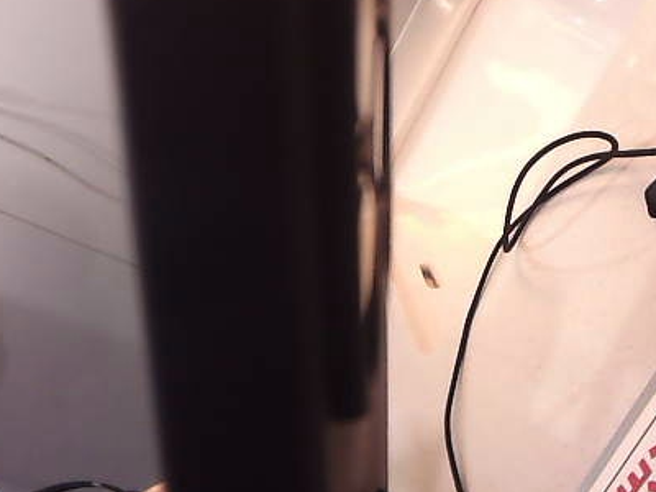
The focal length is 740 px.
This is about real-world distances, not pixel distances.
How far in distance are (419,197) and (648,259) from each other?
0.452 metres

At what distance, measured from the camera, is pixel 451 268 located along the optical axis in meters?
0.573

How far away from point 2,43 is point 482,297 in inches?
33.63

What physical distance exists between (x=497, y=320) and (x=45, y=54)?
85.2 centimetres

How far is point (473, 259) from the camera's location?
0.537m

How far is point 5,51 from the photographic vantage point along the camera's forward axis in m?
1.067

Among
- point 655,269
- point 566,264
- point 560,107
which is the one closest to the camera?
point 655,269

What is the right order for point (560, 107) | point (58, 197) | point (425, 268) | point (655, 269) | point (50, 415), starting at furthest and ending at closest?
1. point (50, 415)
2. point (58, 197)
3. point (425, 268)
4. point (560, 107)
5. point (655, 269)

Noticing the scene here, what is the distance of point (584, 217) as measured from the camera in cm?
39.5

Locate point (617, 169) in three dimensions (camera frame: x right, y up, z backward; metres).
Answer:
(0.153, 0.040, -0.382)

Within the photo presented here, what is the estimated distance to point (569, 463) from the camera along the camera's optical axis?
0.319 metres

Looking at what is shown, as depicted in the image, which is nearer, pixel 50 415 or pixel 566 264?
pixel 566 264

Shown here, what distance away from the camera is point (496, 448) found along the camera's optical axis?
1.253 ft

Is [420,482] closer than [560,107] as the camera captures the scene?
Yes

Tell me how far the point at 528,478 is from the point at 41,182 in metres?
0.962

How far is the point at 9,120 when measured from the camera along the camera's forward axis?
3.615 feet

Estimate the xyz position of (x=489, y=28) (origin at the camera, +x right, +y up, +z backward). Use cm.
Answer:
(16.9, 22.8, -76.8)

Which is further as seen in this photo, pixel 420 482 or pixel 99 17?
pixel 99 17

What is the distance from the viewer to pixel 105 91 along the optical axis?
3.573 ft

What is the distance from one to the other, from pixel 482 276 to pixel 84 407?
38.28 inches

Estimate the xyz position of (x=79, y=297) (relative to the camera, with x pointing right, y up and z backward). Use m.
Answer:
(-0.381, -0.080, -1.207)

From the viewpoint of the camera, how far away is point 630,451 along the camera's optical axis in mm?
257

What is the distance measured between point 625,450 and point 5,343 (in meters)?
1.143
